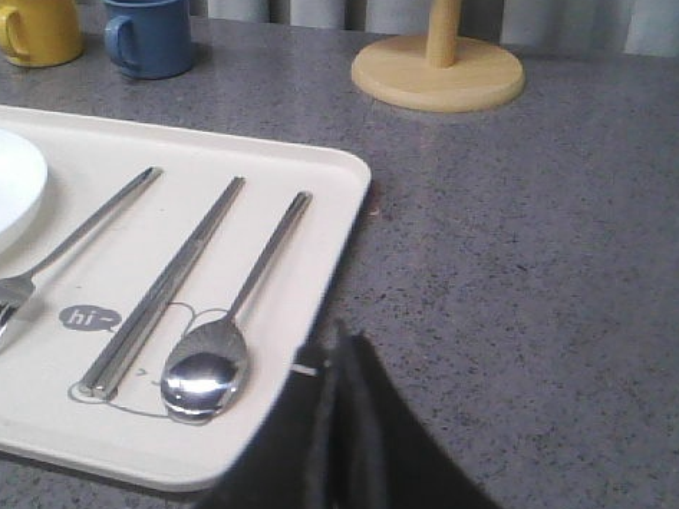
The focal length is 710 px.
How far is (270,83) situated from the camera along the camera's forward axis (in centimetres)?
58.7

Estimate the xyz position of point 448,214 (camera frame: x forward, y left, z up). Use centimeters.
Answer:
(43.4, -6.7, 2.5)

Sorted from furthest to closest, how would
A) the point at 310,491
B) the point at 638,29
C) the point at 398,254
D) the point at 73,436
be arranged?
1. the point at 638,29
2. the point at 398,254
3. the point at 73,436
4. the point at 310,491

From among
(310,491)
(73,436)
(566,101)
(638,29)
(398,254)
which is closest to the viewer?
(310,491)

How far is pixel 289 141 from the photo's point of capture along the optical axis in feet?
1.663

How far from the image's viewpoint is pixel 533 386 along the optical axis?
1.068ft

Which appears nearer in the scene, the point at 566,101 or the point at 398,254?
the point at 398,254

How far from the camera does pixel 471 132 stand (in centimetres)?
52.2

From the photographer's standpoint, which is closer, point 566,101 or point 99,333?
point 99,333

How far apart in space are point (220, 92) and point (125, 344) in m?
0.294

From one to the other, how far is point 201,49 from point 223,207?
0.277 meters

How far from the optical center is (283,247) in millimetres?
403

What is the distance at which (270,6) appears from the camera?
2.381 feet

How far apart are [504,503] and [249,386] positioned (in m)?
0.117

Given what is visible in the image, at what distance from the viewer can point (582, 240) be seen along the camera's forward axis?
41.6cm

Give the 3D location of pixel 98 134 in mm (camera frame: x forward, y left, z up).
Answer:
(503, 174, 87)

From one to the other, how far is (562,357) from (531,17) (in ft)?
1.398

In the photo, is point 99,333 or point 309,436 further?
point 99,333

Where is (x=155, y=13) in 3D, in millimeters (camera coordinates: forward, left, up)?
(557, 148, 194)

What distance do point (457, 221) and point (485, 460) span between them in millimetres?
170

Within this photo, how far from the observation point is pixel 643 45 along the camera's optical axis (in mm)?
648

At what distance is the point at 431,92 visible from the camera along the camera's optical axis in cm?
55.2

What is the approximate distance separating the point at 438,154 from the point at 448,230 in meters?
0.093
